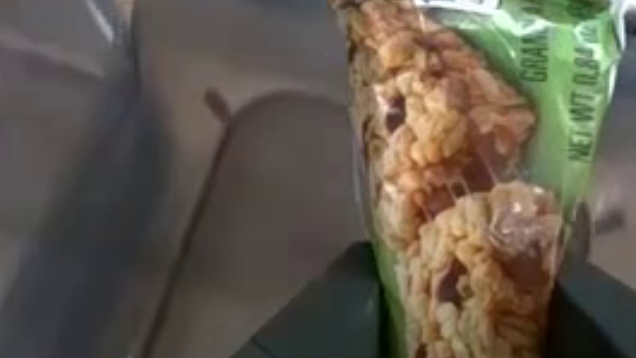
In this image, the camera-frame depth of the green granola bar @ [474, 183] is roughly 0.09 m.
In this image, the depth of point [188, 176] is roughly 0.26 m.
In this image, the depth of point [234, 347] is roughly 0.24 m.
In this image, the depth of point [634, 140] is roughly 0.17 m.
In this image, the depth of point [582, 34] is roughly 0.09 m.
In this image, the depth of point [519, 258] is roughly 0.09 m.
